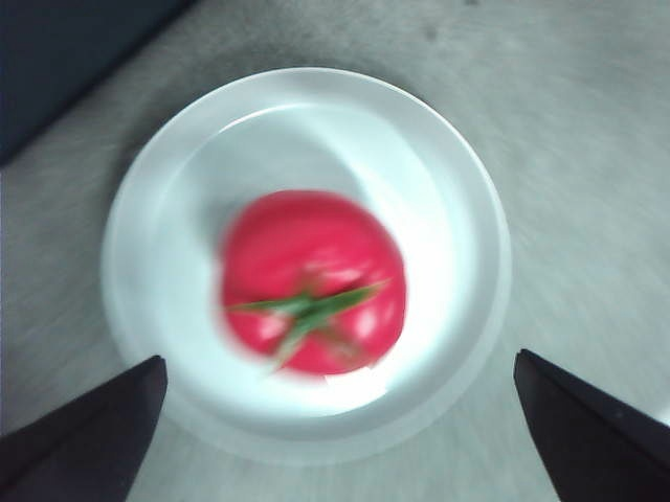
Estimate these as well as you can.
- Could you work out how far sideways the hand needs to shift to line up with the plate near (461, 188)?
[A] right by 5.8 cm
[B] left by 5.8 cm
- A
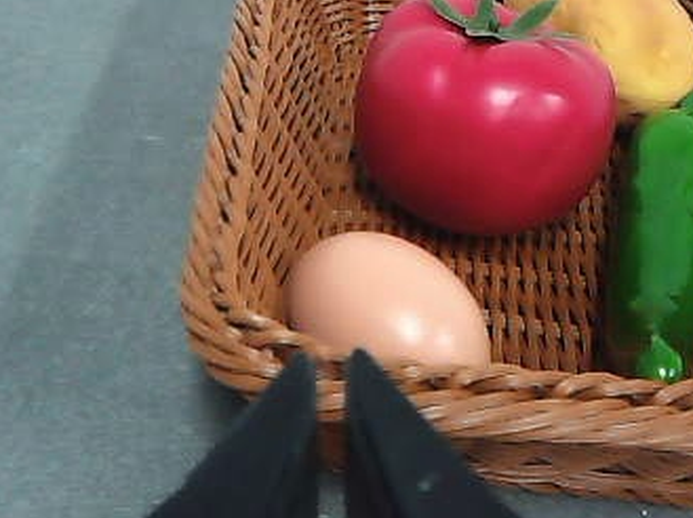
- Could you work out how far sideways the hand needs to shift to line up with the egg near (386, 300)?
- Right by 1.3 cm.
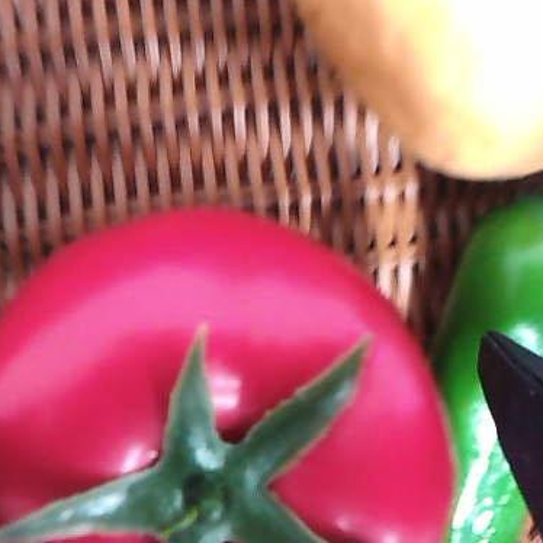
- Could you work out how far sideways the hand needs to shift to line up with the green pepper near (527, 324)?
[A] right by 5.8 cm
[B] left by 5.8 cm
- A
